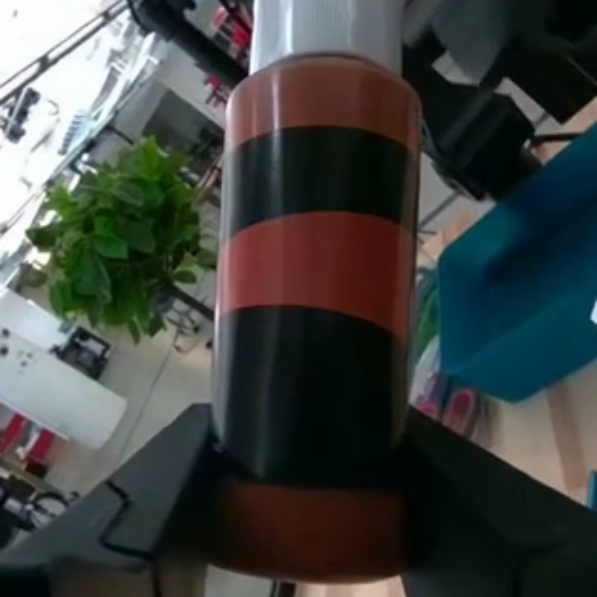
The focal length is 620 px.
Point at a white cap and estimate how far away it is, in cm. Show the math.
Pixel: (326, 12)
Endpoints: (254, 21), (402, 21)
Size in pixels = 402 - 254 = 148 px
Real size ≈ 2.4 cm
Distance = focal length × real size / size in pixels = 620 × 2.4 / 148 = 10.1 cm
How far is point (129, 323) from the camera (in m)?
0.625
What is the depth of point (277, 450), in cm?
8.5
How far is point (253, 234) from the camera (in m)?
0.092
